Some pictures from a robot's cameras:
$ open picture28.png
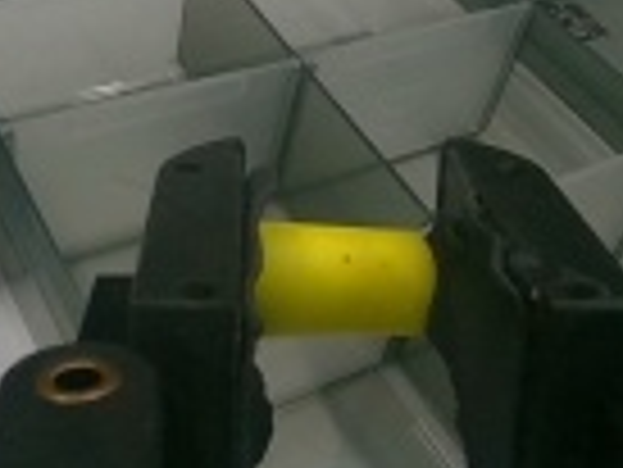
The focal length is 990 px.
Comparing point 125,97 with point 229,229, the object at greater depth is point 125,97.
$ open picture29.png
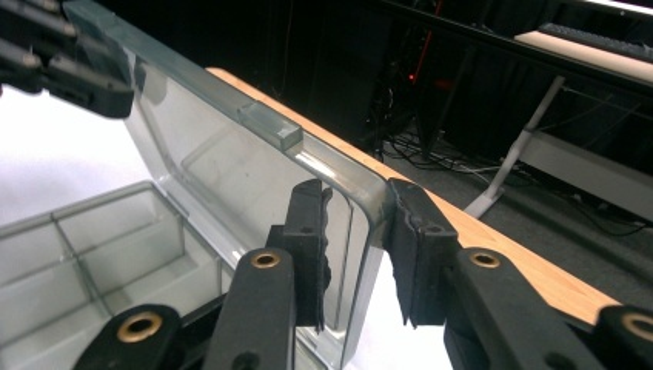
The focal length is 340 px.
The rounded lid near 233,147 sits 16cm from the camera.
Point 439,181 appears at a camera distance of 168cm.
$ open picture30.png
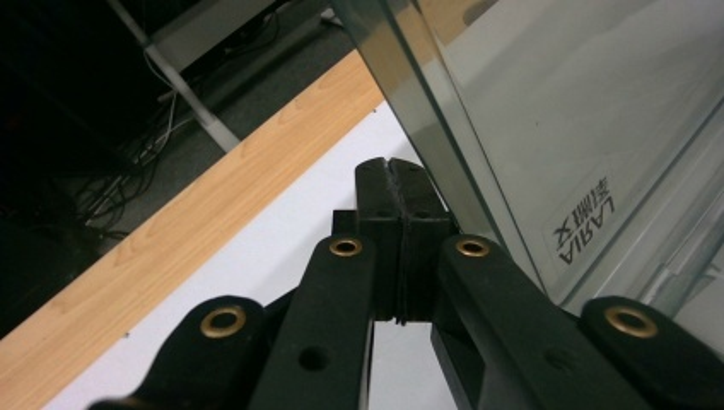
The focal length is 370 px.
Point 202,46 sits 140cm from the camera.
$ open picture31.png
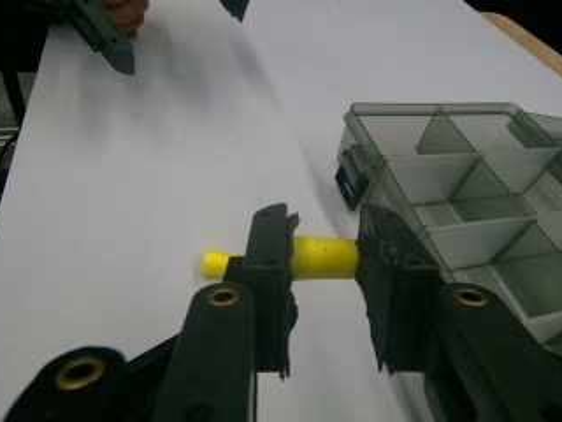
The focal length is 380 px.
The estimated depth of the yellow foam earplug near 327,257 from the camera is 10cm.
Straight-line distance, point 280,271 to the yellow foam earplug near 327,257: 3cm.
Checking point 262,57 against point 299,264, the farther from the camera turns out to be point 262,57.
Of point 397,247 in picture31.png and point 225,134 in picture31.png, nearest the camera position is point 397,247 in picture31.png.
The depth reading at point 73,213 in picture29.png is 22cm.
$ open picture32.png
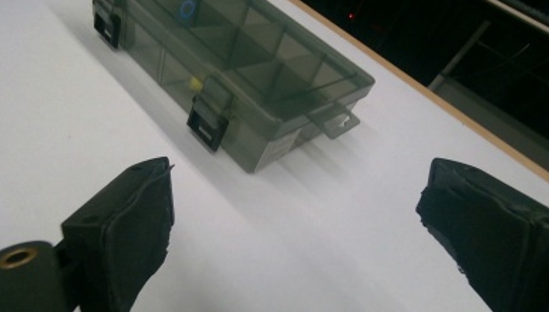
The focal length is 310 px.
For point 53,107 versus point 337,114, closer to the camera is point 53,107.
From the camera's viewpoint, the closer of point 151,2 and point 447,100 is point 151,2.
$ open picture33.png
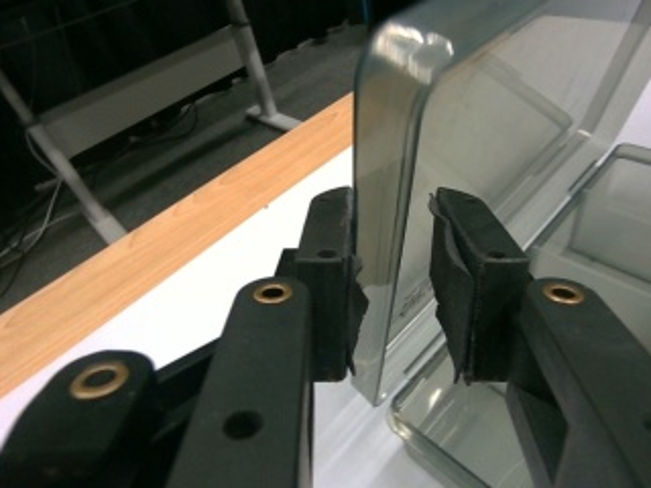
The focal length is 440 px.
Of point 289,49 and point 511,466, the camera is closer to point 511,466.
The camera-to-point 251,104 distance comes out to 205cm.
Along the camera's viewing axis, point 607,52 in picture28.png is 29cm out.
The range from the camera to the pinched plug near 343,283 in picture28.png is 10cm.
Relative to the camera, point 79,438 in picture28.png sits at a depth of 6cm.
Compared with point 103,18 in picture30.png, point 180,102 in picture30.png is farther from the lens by 32cm.
